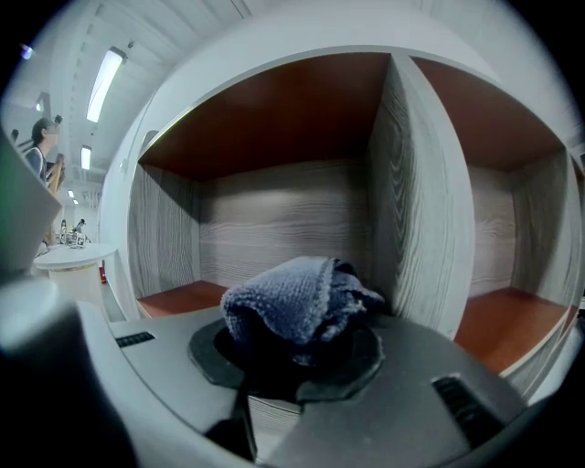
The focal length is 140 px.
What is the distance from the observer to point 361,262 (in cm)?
16.5

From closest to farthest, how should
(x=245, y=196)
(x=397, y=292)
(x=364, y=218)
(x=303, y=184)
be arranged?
(x=397, y=292)
(x=364, y=218)
(x=303, y=184)
(x=245, y=196)

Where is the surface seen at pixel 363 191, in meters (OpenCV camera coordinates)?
(0.095, -0.052, 0.165)

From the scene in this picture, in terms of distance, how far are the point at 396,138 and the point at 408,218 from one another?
0.173 feet

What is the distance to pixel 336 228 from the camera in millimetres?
176

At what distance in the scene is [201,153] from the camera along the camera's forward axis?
0.493 feet

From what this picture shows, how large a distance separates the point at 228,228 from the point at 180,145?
0.15 m

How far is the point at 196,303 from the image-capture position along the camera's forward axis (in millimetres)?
159

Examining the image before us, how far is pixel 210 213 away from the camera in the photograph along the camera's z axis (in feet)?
0.80

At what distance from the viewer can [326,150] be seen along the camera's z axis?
0.16 m

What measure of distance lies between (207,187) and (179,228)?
97 mm

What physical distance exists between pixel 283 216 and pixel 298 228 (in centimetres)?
2.8

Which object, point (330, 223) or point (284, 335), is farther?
point (330, 223)

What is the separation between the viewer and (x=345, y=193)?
0.17 m

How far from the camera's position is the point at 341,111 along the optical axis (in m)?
0.09

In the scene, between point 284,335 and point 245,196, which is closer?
point 284,335

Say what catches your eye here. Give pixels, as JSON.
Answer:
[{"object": "upright divider", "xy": [422, 228]}, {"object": "cloth", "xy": [297, 297]}, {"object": "person", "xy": [45, 147]}]

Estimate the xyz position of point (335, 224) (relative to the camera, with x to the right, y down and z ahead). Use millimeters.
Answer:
(59, -9, 176)
